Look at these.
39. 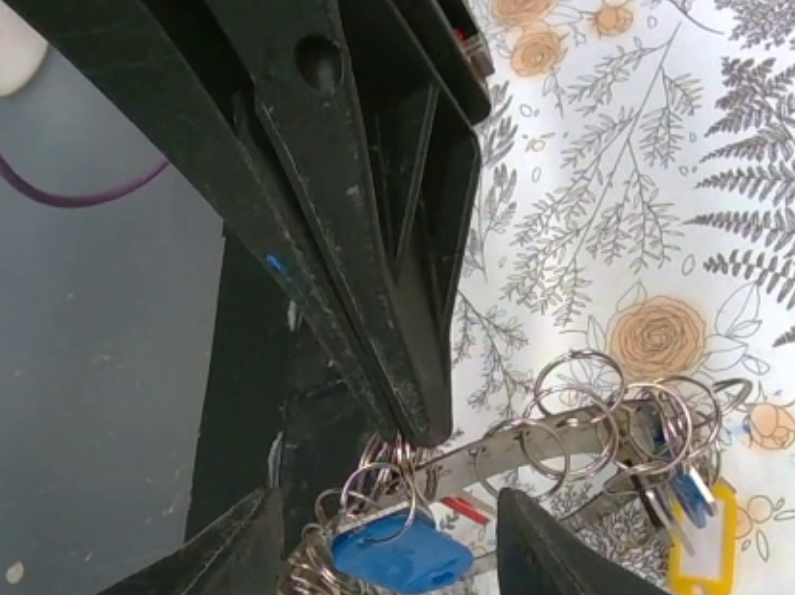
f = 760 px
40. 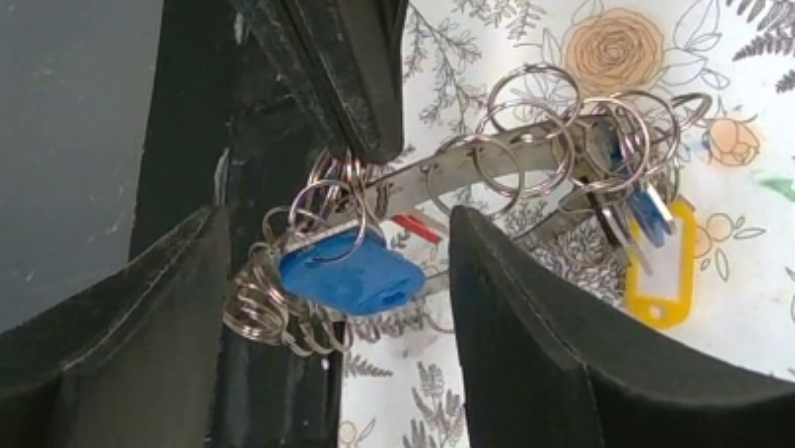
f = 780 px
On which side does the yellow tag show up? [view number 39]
right
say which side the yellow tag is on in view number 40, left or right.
right
